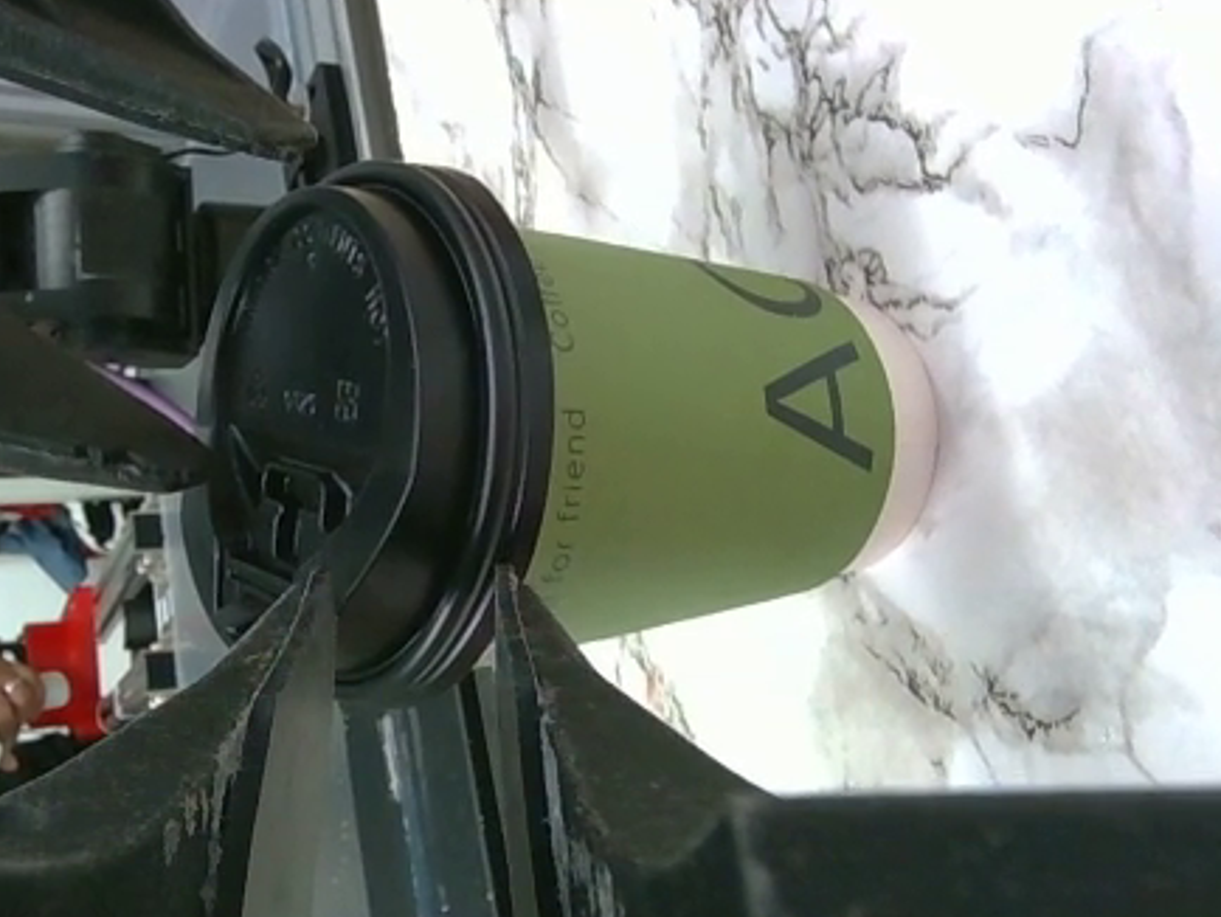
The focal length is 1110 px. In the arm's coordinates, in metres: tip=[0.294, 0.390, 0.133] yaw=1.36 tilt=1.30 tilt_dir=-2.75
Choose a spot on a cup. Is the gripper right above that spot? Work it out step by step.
Cup: at (445, 395)
Where the gripper would land: (1002, 578)
Offset right in the image ≈ 0.001 m
Offset up in the image ≈ 0.030 m
Image right, in the arm's axes = (cos(yaw), sin(yaw)) = (cos(1.36), sin(1.36)) = (0.209, 0.978)
Image up, in the arm's axes = (-sin(yaw), cos(yaw)) = (-0.978, 0.209)
Move = offset right × image right + offset up × image up = 0.001 × (0.209, 0.978) + 0.030 × (-0.978, 0.209) = (-0.029, 0.007) m
New position = tip + move = (0.294, 0.390) + (-0.029, 0.007) = (0.265, 0.397) m
Distance to move = √((-0.029)² + 0.007²) = 0.030 m
Lined up (within 0.02 m)? 0.030 ≥ 0.02, so no
